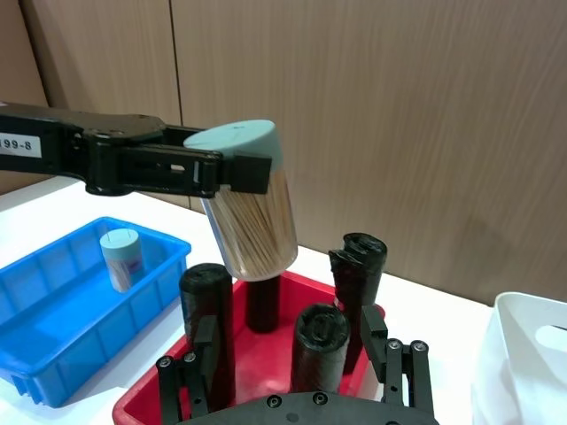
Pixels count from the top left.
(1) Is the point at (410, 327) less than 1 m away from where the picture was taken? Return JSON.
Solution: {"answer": true}
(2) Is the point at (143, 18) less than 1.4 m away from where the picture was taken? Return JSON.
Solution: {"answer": true}
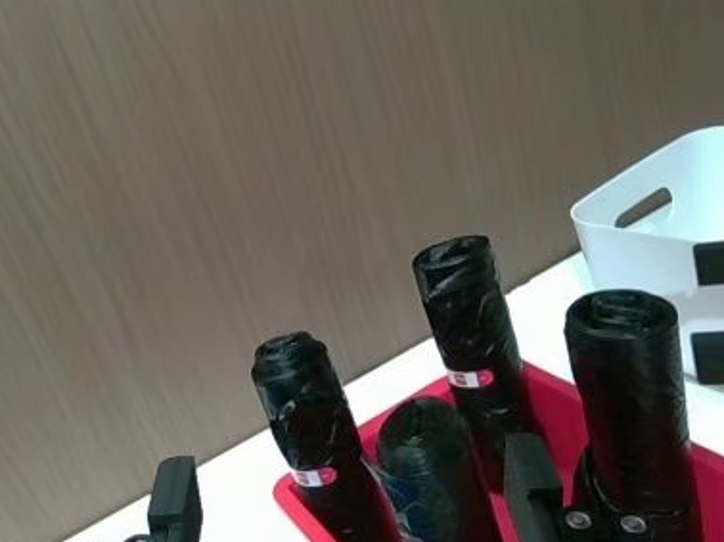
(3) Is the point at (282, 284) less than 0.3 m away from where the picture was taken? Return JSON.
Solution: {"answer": false}
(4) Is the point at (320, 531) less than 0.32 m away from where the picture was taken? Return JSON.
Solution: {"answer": false}
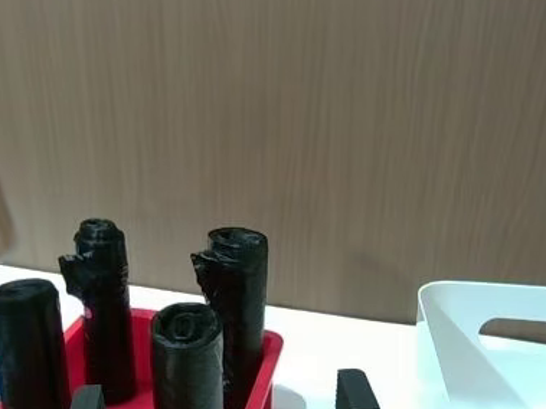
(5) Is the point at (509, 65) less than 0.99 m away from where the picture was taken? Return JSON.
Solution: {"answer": true}
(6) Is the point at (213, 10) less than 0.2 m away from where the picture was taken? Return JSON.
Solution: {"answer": false}
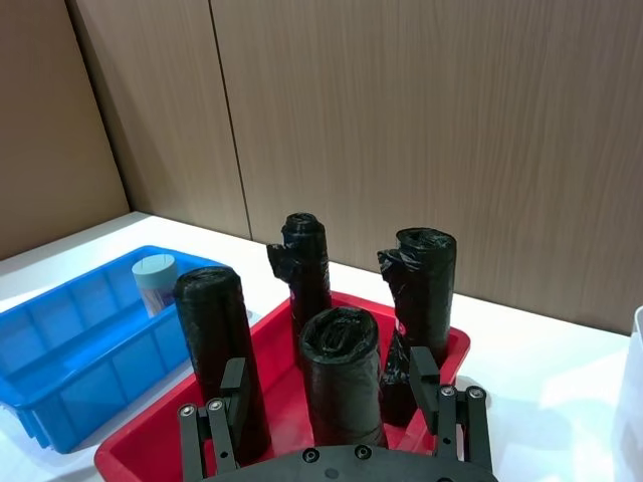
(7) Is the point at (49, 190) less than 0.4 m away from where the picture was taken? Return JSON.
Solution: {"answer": false}
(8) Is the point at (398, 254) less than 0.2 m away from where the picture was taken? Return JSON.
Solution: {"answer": false}
